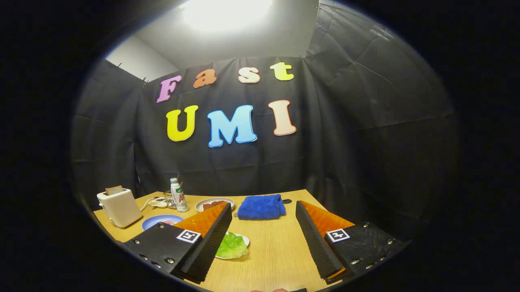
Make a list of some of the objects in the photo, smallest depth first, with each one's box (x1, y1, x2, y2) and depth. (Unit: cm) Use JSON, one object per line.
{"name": "blue towel", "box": [238, 194, 286, 220], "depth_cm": 47.8}
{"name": "white bottle", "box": [170, 178, 189, 212], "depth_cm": 51.0}
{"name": "colorful foam letter", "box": [166, 105, 198, 142], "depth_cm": 90.0}
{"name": "colorful foam letter", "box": [207, 105, 257, 148], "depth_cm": 91.1}
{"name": "colorful foam letter", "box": [156, 75, 182, 103], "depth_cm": 91.3}
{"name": "colorful foam letter", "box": [268, 100, 297, 135], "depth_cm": 92.3}
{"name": "colorful foam letter", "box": [193, 69, 217, 88], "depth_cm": 94.3}
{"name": "colorful foam letter", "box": [238, 67, 260, 83], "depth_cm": 95.4}
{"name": "colorful foam letter", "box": [270, 62, 294, 81], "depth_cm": 96.9}

